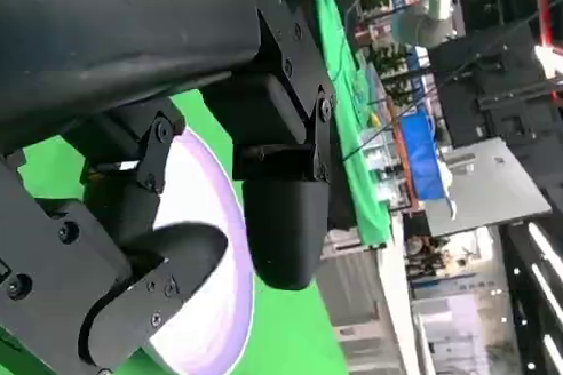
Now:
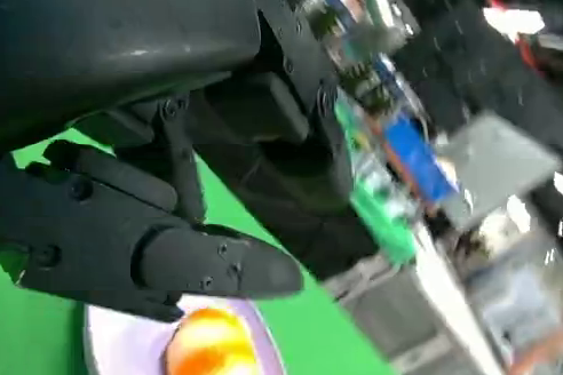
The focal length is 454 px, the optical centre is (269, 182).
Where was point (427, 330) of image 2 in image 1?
[370, 313]
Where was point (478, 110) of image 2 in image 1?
[490, 134]
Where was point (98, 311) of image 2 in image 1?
hidden
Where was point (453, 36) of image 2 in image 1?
[495, 51]
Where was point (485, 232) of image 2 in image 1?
[449, 248]
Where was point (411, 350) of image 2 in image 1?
[353, 324]
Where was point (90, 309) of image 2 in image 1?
hidden
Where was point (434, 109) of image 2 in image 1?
[449, 117]
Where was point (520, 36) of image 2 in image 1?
[556, 74]
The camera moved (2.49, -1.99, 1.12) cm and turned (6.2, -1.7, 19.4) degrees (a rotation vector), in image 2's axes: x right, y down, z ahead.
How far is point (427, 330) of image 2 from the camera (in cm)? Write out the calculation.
Match in image 1: (370, 313)
Lens distortion: small
Corrected for the turn = (370, 313) rotated by (-6.2, 1.7, -19.4) degrees = (436, 323)
Disparity in x = 436 - 427 = 9 px, too small to triangulate
Depth: about 135.9 cm
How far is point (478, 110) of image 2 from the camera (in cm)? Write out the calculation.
Match in image 1: (490, 134)
Lens distortion: small
Corrected for the turn = (490, 134) rotated by (-6.2, 1.7, -19.4) degrees = (483, 109)
Disparity in x = 483 - 478 = 5 px, too small to triangulate
Depth: about 230.5 cm
